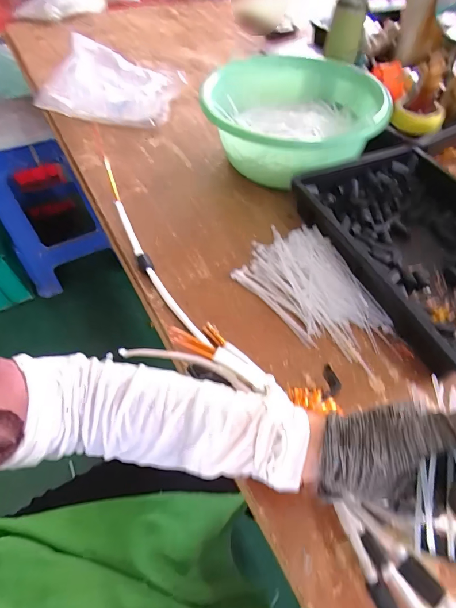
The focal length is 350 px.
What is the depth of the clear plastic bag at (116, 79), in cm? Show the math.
Opposite edges: (51, 73), (168, 117)
Actual size: about 25.9 cm
Size in the image = sqrt((168 - 51)^2 + (117 - 73)^2) = 125 px
Depth = focal length * actual size / size in the image = 350 * 25.9 / 125 = 72.5 cm
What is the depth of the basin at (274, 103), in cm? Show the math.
Opposite edges: (201, 107), (393, 107)
Actual size: about 34.3 cm
Size in the image = 393 - 201 = 192 px
Depth = focal length * actual size / size in the image = 350 * 34.3 / 192 = 62.5 cm
